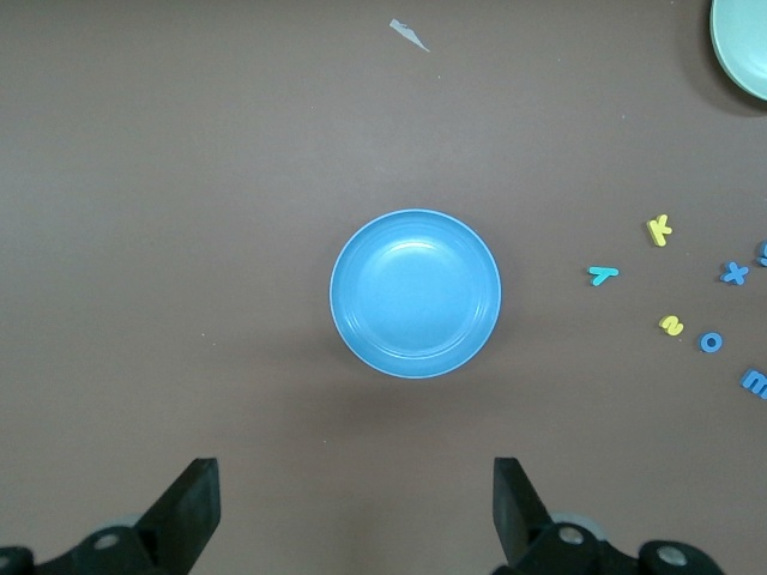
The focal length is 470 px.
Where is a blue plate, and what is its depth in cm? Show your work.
Location: (416, 280)
Edge pixels: (330, 294), (500, 294)
Apparent size = 500 - 330 = 170 px
True size ≈ 19.7 cm
Distance from the camera = focal length · true size / apparent size = 470 · 19.7 / 170 = 54.5 cm
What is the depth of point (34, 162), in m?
0.552
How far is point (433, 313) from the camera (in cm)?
55.6
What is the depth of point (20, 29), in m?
0.533
